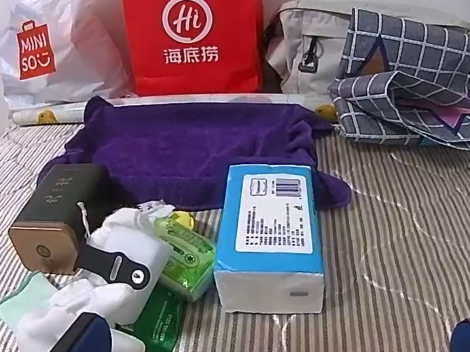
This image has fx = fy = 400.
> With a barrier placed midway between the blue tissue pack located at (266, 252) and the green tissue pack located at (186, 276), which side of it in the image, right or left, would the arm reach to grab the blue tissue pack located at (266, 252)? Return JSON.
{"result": "right"}
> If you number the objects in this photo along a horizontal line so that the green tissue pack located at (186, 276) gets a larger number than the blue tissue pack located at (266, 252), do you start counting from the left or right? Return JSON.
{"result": "right"}
